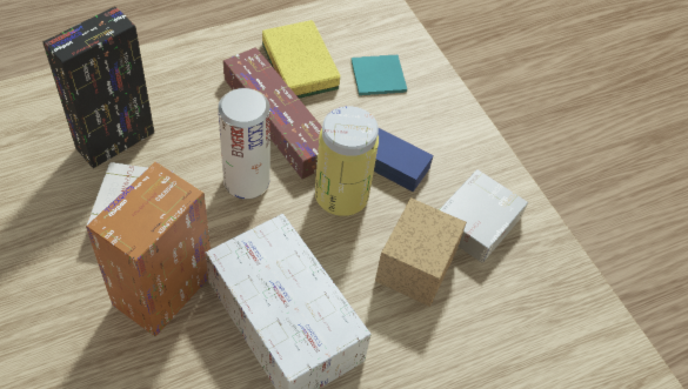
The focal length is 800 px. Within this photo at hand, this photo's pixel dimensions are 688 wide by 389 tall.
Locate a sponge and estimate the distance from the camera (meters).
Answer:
(301,59), 0.999 meters

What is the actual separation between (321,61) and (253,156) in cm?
21.8

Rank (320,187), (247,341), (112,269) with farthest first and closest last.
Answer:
1. (320,187)
2. (247,341)
3. (112,269)

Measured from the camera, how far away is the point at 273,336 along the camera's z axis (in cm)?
73.9

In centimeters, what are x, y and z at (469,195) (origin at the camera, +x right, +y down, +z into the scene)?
(13.8, 0.1, 88.8)

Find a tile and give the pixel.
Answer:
[379, 74]

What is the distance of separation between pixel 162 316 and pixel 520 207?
39.9 centimetres

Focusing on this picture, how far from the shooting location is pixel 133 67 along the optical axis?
0.84m

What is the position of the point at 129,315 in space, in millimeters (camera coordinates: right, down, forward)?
(-215, 122, 798)

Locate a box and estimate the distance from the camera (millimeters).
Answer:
(152, 247), 687 millimeters

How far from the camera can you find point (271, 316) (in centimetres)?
75.0

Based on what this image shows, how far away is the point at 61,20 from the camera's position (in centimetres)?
218.3

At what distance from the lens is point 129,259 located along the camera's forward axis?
2.227 ft

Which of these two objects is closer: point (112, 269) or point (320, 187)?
point (112, 269)

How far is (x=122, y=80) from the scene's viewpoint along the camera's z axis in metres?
0.84

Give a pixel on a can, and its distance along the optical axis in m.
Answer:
[245,142], 0.813 m

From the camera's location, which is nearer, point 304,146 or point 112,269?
point 112,269

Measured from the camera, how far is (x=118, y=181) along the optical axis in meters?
0.86

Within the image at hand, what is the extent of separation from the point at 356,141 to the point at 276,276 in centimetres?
15.6

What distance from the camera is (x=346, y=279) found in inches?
33.52

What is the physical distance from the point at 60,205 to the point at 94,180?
48mm
